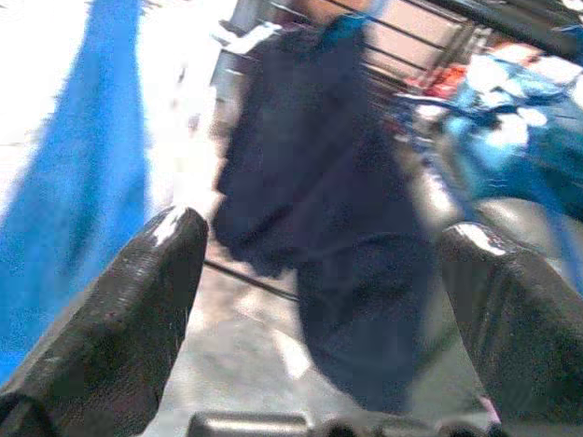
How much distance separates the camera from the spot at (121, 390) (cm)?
Along the camera's viewing axis, the spot at (121, 390) is 6.4 cm out.
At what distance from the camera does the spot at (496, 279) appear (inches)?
In this image, the depth of the spot at (496, 279) is roughly 3.1 in.
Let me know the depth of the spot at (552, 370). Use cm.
Relative to the camera, the spot at (552, 370) sits at a depth of 6.3 cm.
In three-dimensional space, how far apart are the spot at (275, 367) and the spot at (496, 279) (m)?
The straight-line distance between the spot at (275, 367) and the spot at (496, 279) is 0.905 m.
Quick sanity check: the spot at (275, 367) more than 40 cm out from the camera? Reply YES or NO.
YES
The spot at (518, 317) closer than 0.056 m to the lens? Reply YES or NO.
NO
